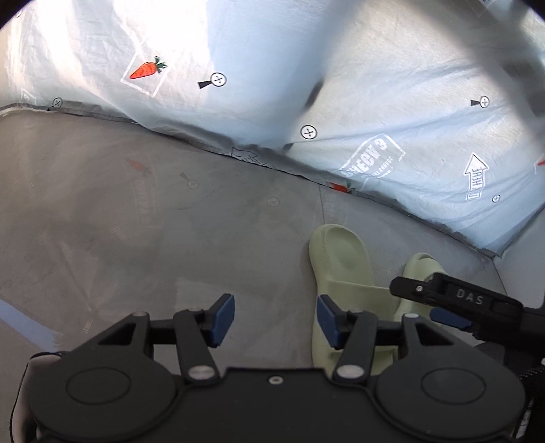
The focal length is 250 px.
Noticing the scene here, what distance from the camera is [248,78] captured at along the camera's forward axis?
36.5 cm

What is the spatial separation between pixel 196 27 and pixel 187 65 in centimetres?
7.4

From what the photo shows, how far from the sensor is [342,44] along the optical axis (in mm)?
300

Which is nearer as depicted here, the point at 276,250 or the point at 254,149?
the point at 276,250

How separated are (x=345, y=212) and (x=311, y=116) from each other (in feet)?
0.617

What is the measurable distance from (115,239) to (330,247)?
0.901 feet

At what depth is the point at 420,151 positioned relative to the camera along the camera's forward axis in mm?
436

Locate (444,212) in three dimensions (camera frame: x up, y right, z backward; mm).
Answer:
(61, 425, -548)

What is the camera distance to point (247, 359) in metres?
0.237

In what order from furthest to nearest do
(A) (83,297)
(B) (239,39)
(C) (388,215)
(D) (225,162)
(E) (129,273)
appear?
(C) (388,215) > (D) (225,162) > (B) (239,39) > (E) (129,273) > (A) (83,297)

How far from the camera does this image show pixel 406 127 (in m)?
0.403

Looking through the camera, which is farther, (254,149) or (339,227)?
(254,149)

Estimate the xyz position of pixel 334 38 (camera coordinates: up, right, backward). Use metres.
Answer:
(0.300, 0.086, -0.293)

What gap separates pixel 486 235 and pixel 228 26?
2.840 ft

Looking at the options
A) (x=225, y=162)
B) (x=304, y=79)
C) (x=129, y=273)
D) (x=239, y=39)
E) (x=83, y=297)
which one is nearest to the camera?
(x=83, y=297)

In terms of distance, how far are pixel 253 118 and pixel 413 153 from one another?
32.0 cm

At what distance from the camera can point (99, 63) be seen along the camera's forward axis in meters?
0.303

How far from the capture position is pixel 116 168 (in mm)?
329

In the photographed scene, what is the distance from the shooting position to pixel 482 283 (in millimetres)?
556

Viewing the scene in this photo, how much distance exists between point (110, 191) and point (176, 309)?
19.9 cm

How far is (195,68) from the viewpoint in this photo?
350 millimetres

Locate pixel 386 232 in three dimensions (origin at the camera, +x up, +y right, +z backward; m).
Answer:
(0.008, 0.220, -0.483)

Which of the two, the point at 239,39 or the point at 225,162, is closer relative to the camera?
the point at 239,39
